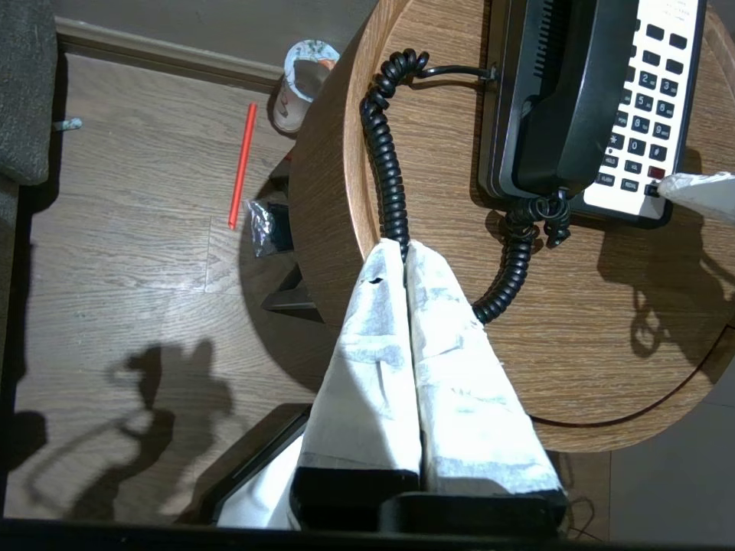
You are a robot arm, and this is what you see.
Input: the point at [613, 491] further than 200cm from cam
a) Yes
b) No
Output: b
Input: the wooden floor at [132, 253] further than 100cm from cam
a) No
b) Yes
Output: a
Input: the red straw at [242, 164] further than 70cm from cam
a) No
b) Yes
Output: b
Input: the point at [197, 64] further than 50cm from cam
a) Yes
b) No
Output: a
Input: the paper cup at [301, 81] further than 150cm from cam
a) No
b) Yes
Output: a
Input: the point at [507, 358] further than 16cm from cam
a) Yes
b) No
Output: a
